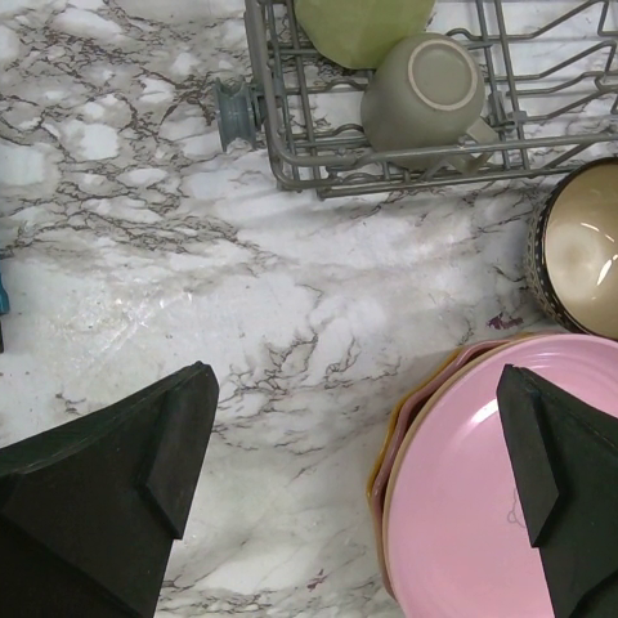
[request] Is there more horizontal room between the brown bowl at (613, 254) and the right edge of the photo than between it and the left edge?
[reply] no
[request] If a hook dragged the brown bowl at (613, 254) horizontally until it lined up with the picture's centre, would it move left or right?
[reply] left
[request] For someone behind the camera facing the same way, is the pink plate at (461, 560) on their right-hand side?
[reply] yes
